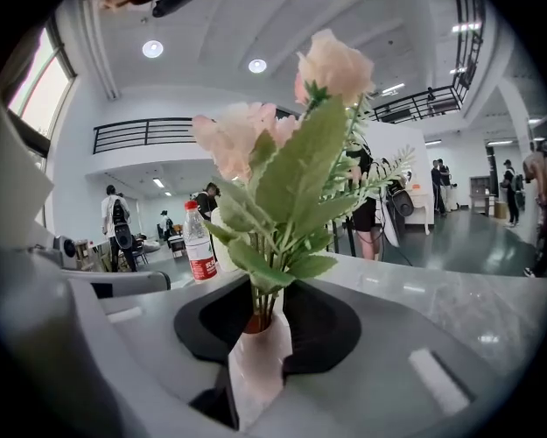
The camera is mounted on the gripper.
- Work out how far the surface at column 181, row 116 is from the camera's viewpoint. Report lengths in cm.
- 263.0 cm
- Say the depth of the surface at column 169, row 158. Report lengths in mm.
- 2486 mm
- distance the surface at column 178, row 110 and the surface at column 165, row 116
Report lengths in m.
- 0.392 m
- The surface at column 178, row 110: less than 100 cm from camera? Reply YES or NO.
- NO
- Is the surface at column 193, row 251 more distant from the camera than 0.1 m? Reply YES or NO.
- YES
